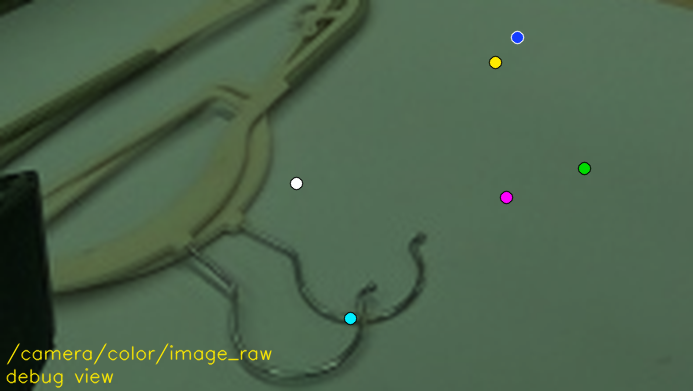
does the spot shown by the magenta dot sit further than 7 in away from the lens yep
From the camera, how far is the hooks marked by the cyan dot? 10.8 in
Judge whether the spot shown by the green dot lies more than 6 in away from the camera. yep
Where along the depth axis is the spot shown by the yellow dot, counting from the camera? 15.3 in
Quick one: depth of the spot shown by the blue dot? 15.9 in
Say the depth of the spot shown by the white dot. 13.0 in
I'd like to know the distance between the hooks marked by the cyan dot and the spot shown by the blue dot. 7.9 in
